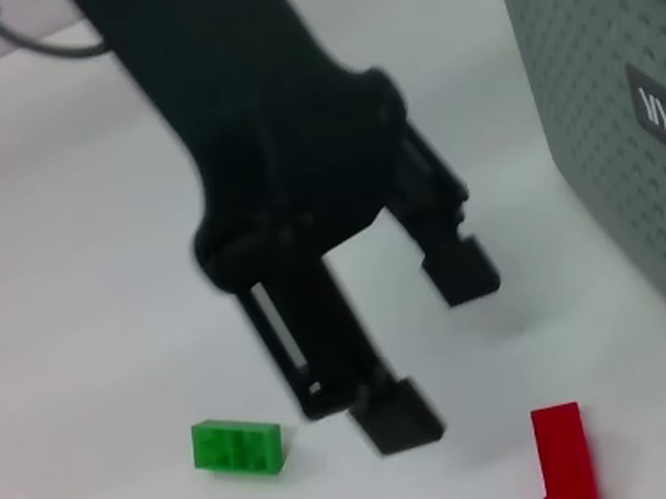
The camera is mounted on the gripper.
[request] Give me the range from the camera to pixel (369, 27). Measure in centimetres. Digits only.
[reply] 60.1
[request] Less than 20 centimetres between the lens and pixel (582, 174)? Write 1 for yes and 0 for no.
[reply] 0
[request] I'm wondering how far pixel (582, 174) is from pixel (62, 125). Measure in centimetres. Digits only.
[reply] 35.2
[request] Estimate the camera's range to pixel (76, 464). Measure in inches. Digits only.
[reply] 16.6
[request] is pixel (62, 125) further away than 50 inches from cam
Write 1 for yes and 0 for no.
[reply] 0
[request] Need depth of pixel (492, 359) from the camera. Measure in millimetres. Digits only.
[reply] 382
